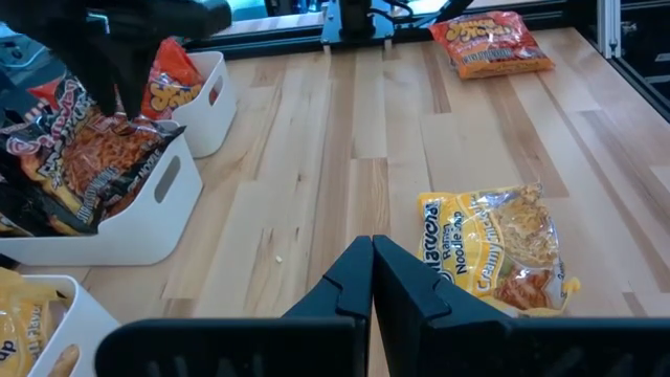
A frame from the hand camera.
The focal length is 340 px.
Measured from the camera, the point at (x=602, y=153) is 36.3 cm away.
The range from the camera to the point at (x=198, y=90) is 44.4 cm.
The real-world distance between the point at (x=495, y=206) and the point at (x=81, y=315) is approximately 32.4 cm.
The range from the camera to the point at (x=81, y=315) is 22.8 cm.
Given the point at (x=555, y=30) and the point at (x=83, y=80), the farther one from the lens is the point at (x=555, y=30).
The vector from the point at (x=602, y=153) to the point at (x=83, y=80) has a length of 49.3 cm.
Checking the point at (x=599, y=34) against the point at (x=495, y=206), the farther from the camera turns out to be the point at (x=599, y=34).
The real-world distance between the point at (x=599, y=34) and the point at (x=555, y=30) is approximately 7.0 cm.
